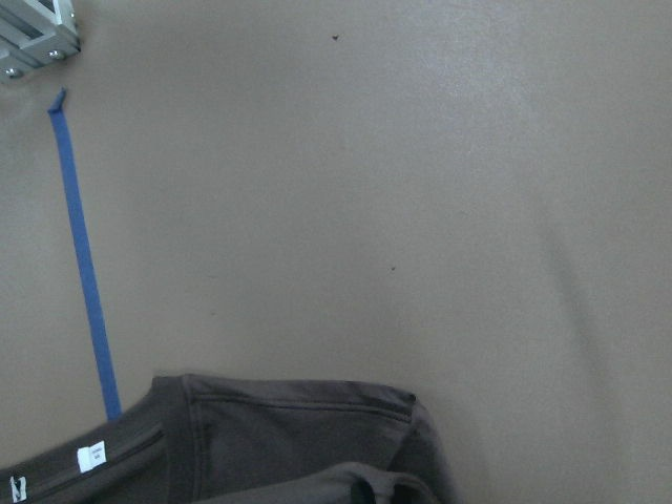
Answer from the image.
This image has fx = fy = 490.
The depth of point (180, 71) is 30 cm.
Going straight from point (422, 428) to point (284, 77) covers 21 cm.
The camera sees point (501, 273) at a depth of 25 cm.
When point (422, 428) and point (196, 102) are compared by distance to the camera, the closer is point (422, 428).
